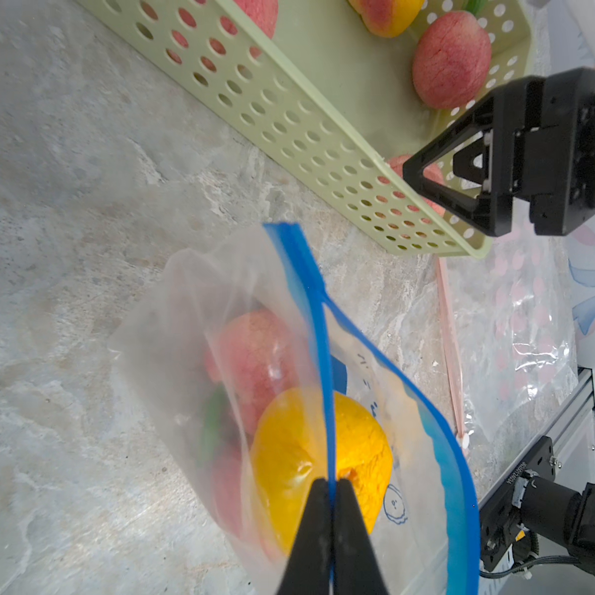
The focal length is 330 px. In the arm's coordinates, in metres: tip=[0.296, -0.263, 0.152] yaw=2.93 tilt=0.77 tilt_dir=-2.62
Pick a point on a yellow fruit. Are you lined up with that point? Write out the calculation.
Yellow fruit: pixel (295, 469)
Where the gripper would land if lowered straight down: (203, 394)
Gap right in the picture ≈ 0.003 m
Gap up in the picture ≈ -0.005 m
Picture right, in the arm's axes = (cos(yaw), sin(yaw)) = (cos(2.93), sin(2.93)) = (-0.978, 0.210)
Picture up, in the arm's axes = (-sin(yaw), cos(yaw)) = (-0.210, -0.978)
Move = gap right · picture right + gap up · picture up = 0.003 · (-0.978, 0.210) + (-0.005) · (-0.210, -0.978) = (-0.002, 0.006) m
Target = tip + move = (0.296, -0.263) + (-0.002, 0.006) = (0.294, -0.257) m
Distance to move = √((-0.002)² + 0.006²) = 0.006 m
Lined up (within 0.02 m)? 0.006 < 0.02, so yes
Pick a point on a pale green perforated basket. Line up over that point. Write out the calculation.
Pale green perforated basket: pixel (265, 83)
Where the gripper would land if lowered straight down: (203, 394)
Gap right in the picture ≈ 0.013 m
Gap up in the picture ≈ 0.153 m
Picture right, in the arm's axes = (cos(yaw), sin(yaw)) = (cos(2.93), sin(2.93)) = (-0.978, 0.210)
Picture up, in the arm's axes = (-sin(yaw), cos(yaw)) = (-0.210, -0.978)
Move = gap right · picture right + gap up · picture up = 0.013 · (-0.978, 0.210) + 0.153 · (-0.210, -0.978) = (-0.045, -0.147) m
Target = tip + move = (0.296, -0.263) + (-0.045, -0.147) = (0.251, -0.410) m
Distance to move = √((-0.045)² + (-0.147)²) = 0.154 m
Already lined up (within 0.02 m)? 0.154 ≥ 0.02, so no
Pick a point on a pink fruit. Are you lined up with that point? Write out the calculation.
Pink fruit: pixel (453, 52)
Where the gripper would land if lowered straight down: (203, 394)
Gap right in the picture ≈ 0.180 m
Gap up in the picture ≈ 0.243 m
Picture right, in the arm's axes = (cos(yaw), sin(yaw)) = (cos(2.93), sin(2.93)) = (-0.978, 0.210)
Picture up, in the arm's axes = (-sin(yaw), cos(yaw)) = (-0.210, -0.978)
Move = gap right · picture right + gap up · picture up = 0.180 · (-0.978, 0.210) + 0.243 · (-0.210, -0.978) = (-0.227, -0.200) m
Target = tip + move = (0.296, -0.263) + (-0.227, -0.200) = (0.069, -0.463) m
Distance to move = √((-0.227)² + (-0.200)²) = 0.303 m
Lined up (within 0.02 m)? 0.303 ≥ 0.02, so no
